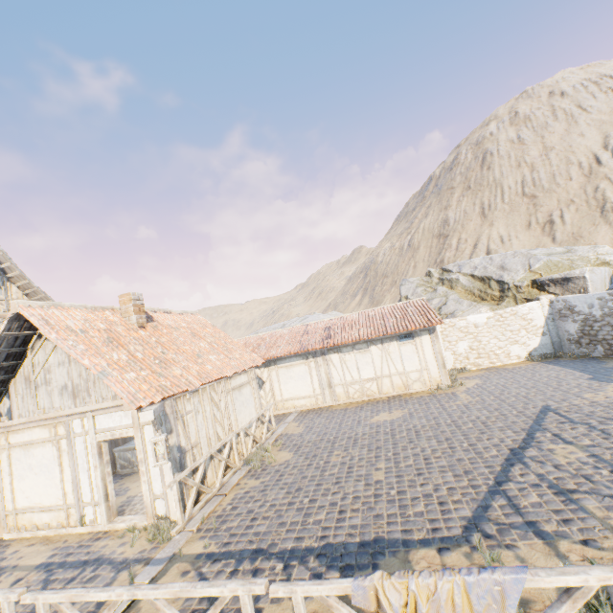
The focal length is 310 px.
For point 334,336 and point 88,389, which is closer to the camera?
point 88,389

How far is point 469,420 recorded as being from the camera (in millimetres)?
9828

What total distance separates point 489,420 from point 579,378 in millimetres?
5296

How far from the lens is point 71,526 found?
26.3ft

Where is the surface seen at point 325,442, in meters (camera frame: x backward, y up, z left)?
(-10.61, -4.72, -0.65)

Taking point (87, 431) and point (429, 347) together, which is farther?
point (429, 347)

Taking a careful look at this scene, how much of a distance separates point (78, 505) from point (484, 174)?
6904cm

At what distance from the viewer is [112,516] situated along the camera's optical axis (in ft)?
25.9

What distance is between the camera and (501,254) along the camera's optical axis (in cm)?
2256

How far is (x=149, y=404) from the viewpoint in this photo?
7.08 metres

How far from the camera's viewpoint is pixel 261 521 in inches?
262

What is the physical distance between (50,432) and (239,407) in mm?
5383

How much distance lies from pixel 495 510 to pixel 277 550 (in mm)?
3989

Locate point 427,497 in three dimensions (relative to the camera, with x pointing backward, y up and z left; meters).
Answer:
(-6.25, -3.90, -2.47)

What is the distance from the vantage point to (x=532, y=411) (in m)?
9.54

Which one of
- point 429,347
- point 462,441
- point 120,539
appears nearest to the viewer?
point 120,539

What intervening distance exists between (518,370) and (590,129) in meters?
56.9

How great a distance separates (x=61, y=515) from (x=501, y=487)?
10.7 metres

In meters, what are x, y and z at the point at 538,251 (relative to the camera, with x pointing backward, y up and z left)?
(-20.75, 3.73, -15.72)

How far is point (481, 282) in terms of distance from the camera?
21906 millimetres

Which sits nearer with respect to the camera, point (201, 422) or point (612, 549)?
point (612, 549)

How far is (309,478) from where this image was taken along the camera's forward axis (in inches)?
323

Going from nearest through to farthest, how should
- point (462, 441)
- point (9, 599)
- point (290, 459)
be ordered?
point (9, 599) → point (462, 441) → point (290, 459)
